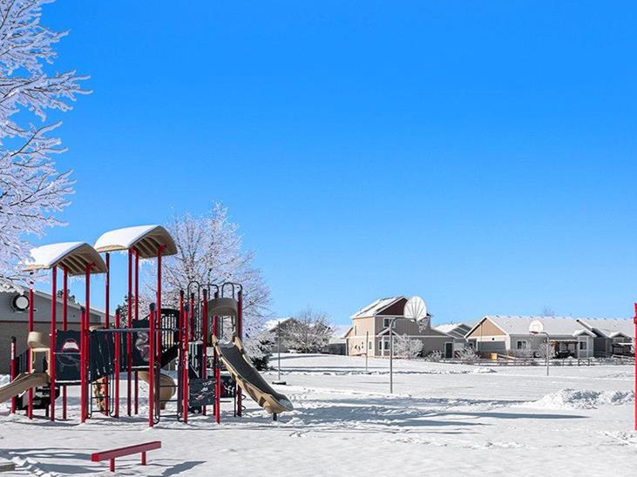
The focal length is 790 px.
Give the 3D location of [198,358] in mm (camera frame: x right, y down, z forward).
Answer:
(-2803, 2859, 18753)

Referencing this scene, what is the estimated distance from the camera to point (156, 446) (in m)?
10.2

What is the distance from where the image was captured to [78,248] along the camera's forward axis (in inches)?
750

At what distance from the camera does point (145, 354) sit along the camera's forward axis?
1973cm

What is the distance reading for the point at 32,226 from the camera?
23.6ft

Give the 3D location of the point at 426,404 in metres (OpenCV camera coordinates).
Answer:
(3.10, 4.77, 22.11)

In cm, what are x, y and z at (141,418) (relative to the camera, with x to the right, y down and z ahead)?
(-406, 419, 1834)

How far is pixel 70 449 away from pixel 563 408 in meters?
13.1

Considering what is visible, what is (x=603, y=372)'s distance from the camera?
47.7 m

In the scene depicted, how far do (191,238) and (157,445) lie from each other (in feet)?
105

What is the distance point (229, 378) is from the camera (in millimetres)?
19050

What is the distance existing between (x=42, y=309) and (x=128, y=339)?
81.5ft

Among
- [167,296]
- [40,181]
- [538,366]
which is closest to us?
[40,181]

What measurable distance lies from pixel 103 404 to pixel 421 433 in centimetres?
901

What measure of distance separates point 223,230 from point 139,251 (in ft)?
80.7

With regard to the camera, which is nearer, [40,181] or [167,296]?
[40,181]

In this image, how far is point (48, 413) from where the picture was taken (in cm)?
1903

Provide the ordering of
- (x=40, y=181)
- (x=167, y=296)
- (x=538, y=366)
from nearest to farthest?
(x=40, y=181)
(x=167, y=296)
(x=538, y=366)

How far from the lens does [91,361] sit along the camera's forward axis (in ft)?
58.7

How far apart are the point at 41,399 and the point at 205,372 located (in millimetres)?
4163

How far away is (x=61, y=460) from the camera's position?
37.1ft
